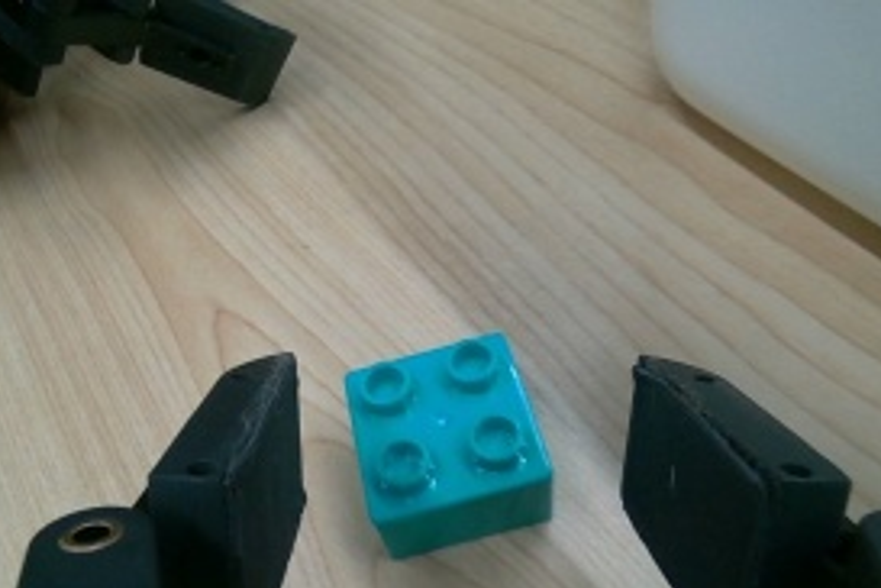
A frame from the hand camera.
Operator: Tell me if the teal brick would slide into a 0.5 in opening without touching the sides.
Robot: No.
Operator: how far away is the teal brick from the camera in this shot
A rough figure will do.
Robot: 5 in.
